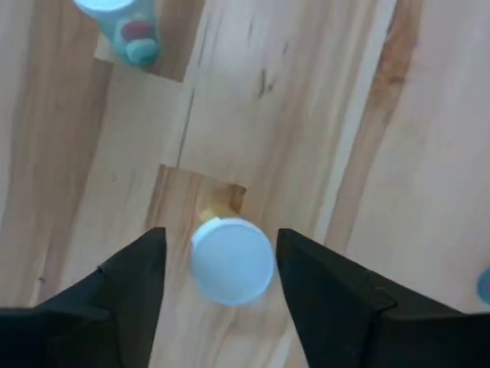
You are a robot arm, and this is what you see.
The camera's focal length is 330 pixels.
From the tips of the fingers, how far is it to the small yellow bottle near [231, 260]? Measure in cm. Tell me briefly. The distance separating the small yellow bottle near [231, 260] from the fingertips is 0.8 cm.
